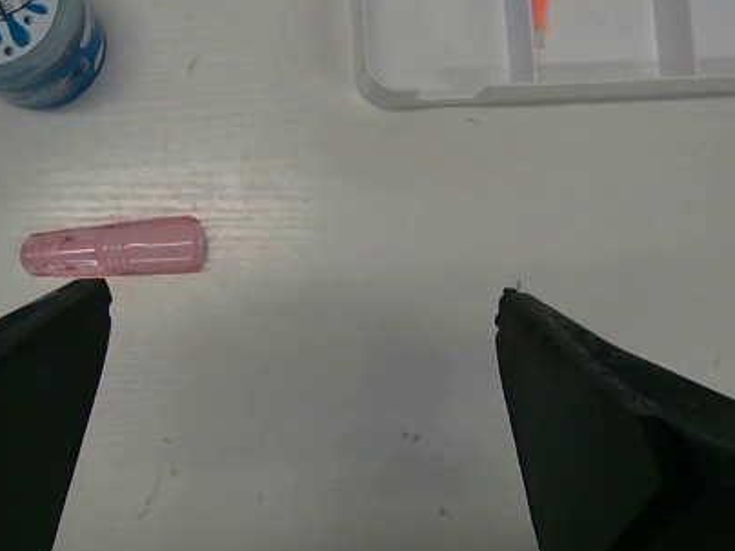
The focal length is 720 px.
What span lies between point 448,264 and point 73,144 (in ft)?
0.63

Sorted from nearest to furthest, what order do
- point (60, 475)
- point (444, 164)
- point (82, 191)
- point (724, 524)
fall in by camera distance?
point (724, 524) → point (60, 475) → point (82, 191) → point (444, 164)

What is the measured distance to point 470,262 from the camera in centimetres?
36.2

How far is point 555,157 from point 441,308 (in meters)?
0.10

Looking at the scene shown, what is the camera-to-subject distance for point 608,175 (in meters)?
0.37

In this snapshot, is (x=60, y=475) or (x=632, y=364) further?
(x=60, y=475)

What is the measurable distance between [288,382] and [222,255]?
69 mm

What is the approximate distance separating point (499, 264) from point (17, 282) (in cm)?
23.5

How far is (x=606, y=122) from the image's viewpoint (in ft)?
1.22

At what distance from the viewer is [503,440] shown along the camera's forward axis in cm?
36.6

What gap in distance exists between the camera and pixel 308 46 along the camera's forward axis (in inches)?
13.73

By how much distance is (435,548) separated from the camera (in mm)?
362

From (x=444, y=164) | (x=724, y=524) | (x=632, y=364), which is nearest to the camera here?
(x=724, y=524)

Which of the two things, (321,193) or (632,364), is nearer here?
(632,364)

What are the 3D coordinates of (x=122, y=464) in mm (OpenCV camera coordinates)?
(-116, 90, 340)

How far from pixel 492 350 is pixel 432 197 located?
82 mm

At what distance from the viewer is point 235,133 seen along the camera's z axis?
345 millimetres

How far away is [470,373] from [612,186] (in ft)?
0.40

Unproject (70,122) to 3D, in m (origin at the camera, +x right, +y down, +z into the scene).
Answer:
(-0.144, -0.074, 0.333)

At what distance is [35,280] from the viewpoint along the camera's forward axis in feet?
1.09

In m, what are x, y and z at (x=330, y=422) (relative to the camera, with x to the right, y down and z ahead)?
(-0.019, 0.071, 0.354)

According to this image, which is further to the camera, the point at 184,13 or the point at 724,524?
the point at 184,13

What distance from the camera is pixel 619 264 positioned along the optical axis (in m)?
0.37
